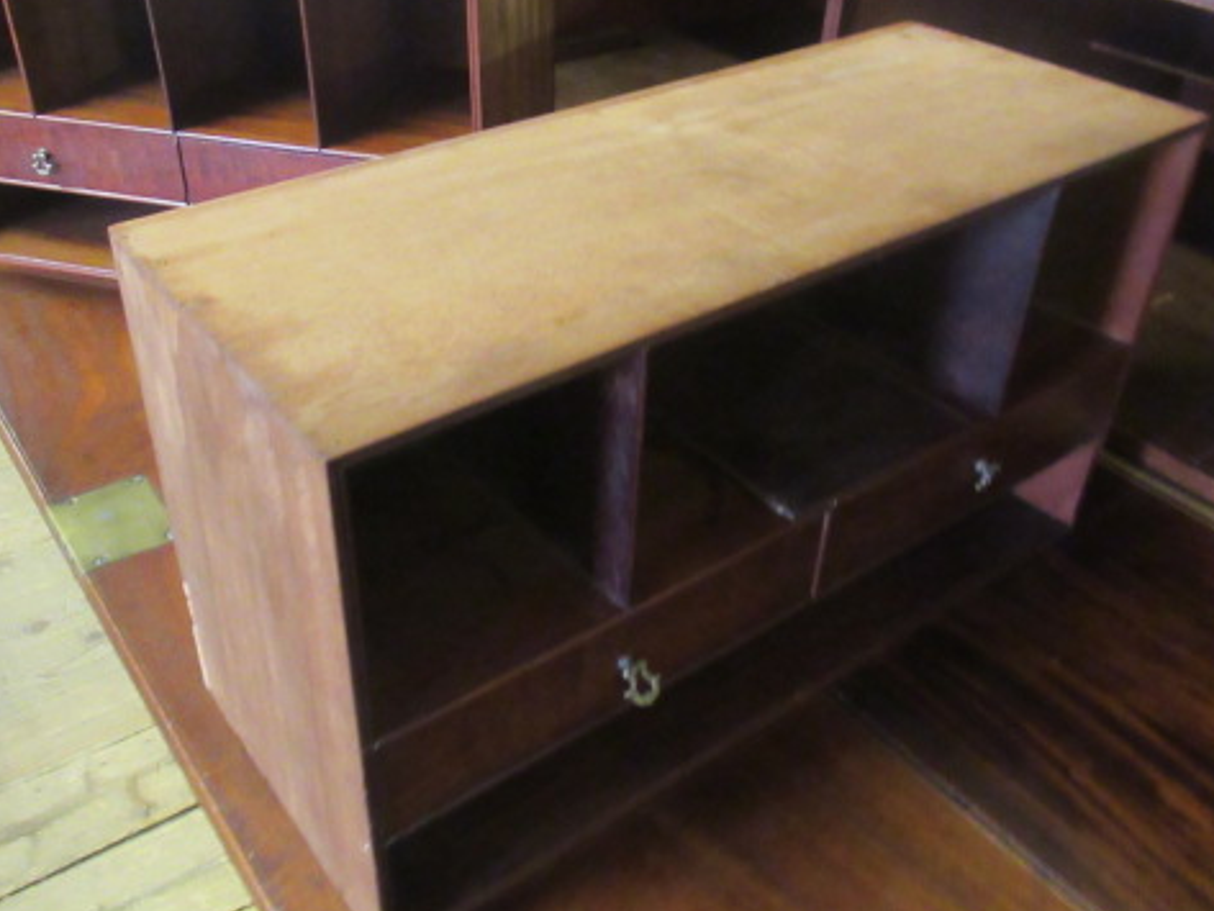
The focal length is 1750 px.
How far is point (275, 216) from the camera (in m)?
0.760
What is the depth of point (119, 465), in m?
1.143
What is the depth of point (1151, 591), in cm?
99.5
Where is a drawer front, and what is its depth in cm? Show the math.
Location: (589, 681)
Edge pixels: (378, 799), (820, 537)
Size in the image = √((820 − 378)² + (799 − 537)²) = 514 px
Real size ≈ 22.6 cm
Distance from the camera = focal length × real size / size in the image = 1750 × 22.6 / 514 = 76.9 cm
